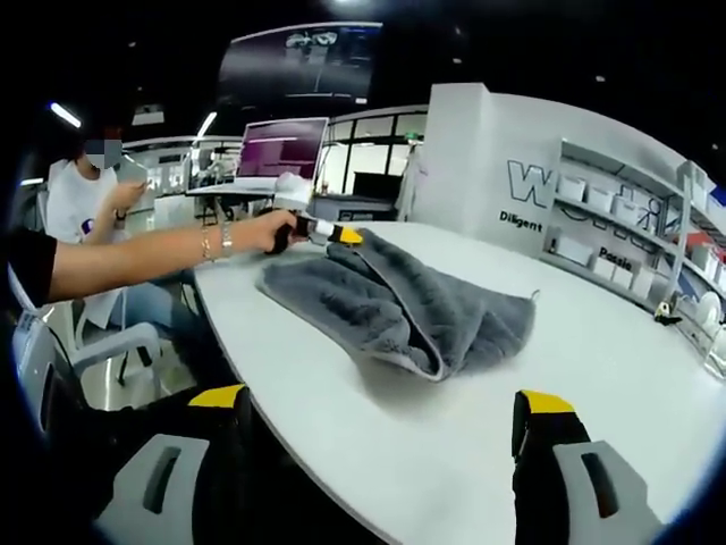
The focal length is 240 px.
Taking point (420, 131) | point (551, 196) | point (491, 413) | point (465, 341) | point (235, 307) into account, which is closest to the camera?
point (491, 413)

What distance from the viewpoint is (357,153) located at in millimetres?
4267

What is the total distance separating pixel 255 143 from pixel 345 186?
4224 mm

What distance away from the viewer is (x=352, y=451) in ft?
0.411

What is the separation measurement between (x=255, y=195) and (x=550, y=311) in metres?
0.703

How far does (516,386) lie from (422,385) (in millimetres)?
102

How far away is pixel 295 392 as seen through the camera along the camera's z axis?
0.537ft

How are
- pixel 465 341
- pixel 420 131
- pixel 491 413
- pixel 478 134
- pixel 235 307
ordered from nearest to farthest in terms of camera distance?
pixel 491 413
pixel 465 341
pixel 235 307
pixel 478 134
pixel 420 131

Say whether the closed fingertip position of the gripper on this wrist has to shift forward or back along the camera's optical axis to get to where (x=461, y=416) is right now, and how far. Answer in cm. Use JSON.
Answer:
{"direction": "forward", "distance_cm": 3.4}

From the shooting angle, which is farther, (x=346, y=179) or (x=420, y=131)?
(x=346, y=179)

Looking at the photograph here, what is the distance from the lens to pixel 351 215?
254.3 centimetres

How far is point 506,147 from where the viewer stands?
2.188 metres

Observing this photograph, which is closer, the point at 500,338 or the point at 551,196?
the point at 500,338

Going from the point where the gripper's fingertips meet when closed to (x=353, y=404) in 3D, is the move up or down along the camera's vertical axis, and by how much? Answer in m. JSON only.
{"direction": "down", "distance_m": 0.035}

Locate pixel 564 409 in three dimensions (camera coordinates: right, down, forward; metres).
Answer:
(0.079, 0.052, 0.067)

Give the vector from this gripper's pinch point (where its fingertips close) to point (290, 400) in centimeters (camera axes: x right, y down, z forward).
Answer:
(-7.5, 3.1, 2.8)

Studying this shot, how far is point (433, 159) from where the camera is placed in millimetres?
2623

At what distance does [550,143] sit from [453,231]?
66.32 inches

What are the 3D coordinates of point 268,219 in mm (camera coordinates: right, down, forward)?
(-187, -111, 375)

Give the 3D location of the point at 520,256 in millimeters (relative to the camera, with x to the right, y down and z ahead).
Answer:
(660, -128, 956)

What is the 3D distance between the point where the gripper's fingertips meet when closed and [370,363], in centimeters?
8.5

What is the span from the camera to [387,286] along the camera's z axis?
311 millimetres

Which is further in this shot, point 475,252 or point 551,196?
point 551,196

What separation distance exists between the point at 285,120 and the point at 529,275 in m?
0.966

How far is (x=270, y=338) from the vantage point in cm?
21.8

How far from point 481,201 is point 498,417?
9.523ft

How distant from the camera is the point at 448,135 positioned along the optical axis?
2.419 m
